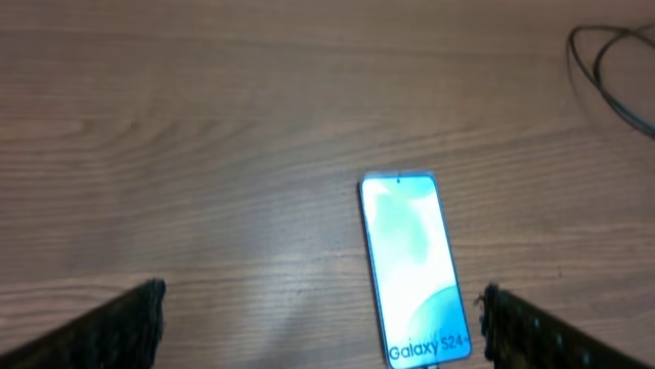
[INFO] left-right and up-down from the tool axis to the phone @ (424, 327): right: 7.8 cm; down: 14.7 cm
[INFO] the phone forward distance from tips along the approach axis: 11.8 cm
